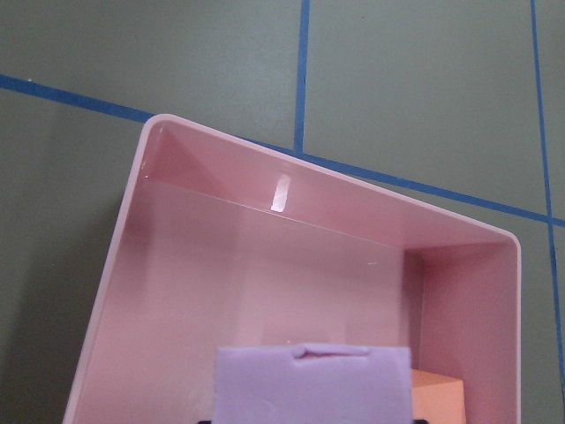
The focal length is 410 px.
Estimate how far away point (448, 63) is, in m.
0.516
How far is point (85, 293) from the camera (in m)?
0.292
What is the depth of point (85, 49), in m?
0.321
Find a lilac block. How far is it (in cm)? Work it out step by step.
Location: (303, 383)
Endpoints: (215, 383), (410, 383)
Size in the image = 410 - 215 = 195 px
Actual size ≈ 6.7 cm
Depth = focal length · actual size / size in the image = 410 · 6.7 / 195 = 14.1 cm
